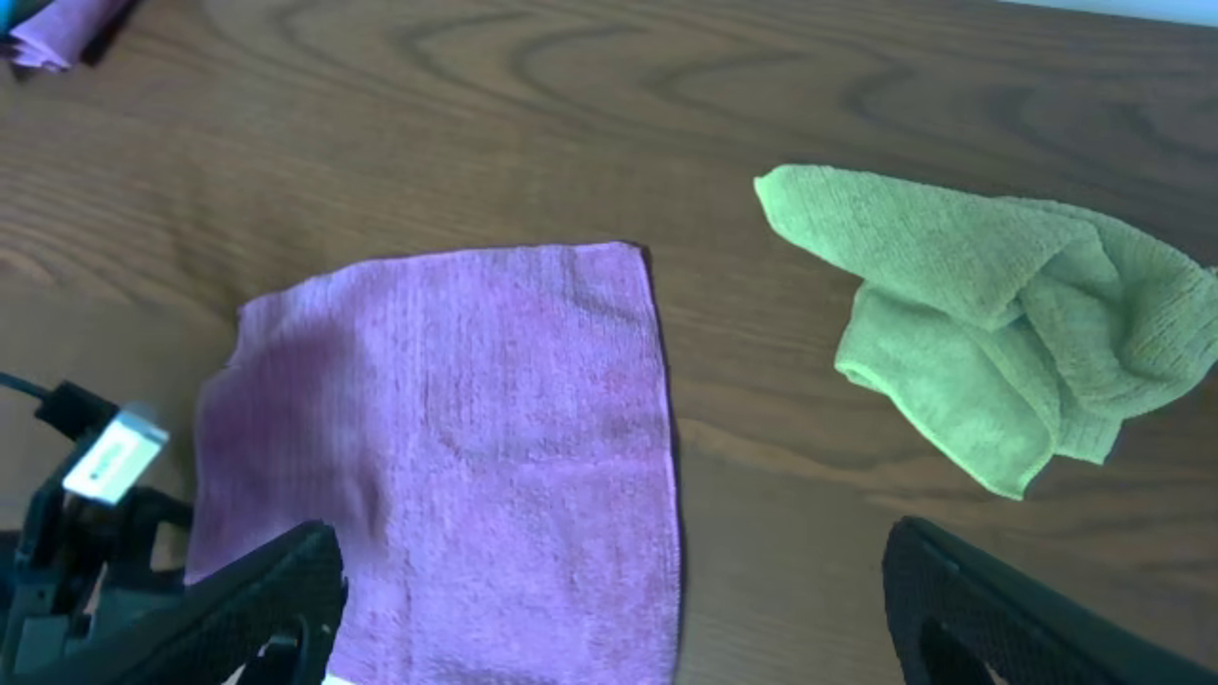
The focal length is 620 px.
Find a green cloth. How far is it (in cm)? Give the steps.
Pixel: (1030, 335)
Opposite edges: (956, 464), (997, 198)
Size in pixels = sqrt((997 - 956)^2 + (464 - 198)^2) = 269 px
Physical size: about 15.0 cm
Distance from the camera = focal length * physical size / size in pixels = 620 * 15.0 / 269 = 34.6 cm
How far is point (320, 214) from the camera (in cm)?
44.6
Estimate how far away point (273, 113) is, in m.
0.47
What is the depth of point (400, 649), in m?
0.37
